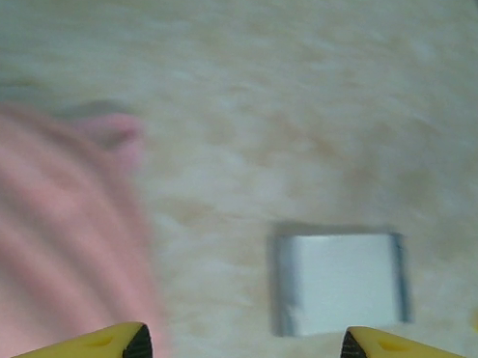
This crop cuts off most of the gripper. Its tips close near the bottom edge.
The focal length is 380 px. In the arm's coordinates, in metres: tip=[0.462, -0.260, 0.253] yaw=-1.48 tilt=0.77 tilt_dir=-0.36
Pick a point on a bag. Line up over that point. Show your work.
Bag: pixel (27, 261)
Spot straight below the gripper: (132, 306)
Error right in the image ~ -0.078 m
Error up in the image ~ 0.033 m
Image right, in the arm's axes = (cos(yaw), sin(yaw)) = (cos(-1.48), sin(-1.48)) = (0.091, -0.996)
Image up, in the arm's axes = (-sin(yaw), cos(yaw)) = (0.996, 0.091)
Move = error right * image right + error up * image up = -0.078 * (0.091, -0.996) + 0.033 * (0.996, 0.091) = (0.026, 0.081) m
Goal = tip + move = (0.462, -0.260) + (0.026, 0.081) = (0.488, -0.179) m
Length of the move = sqrt(0.026**2 + 0.081**2) = 0.085 m
Lined up already (within 0.02 m)? 0.085 >= 0.02, so no
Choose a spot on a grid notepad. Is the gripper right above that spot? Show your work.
Grid notepad: pixel (342, 280)
Spot straight below the gripper: (132, 306)
Error right in the image ~ 0.190 m
Error up in the image ~ 0.023 m
Image right, in the arm's axes = (cos(yaw), sin(yaw)) = (cos(-1.48), sin(-1.48)) = (0.091, -0.996)
Image up, in the arm's axes = (-sin(yaw), cos(yaw)) = (0.996, 0.091)
Move = error right * image right + error up * image up = 0.190 * (0.091, -0.996) + 0.023 * (0.996, 0.091) = (0.040, -0.187) m
Goal = tip + move = (0.462, -0.260) + (0.040, -0.187) = (0.502, -0.447) m
Length of the move = sqrt(0.040**2 + (-0.187)**2) = 0.191 m
Lined up (within 0.02 m)? 0.191 >= 0.02, so no
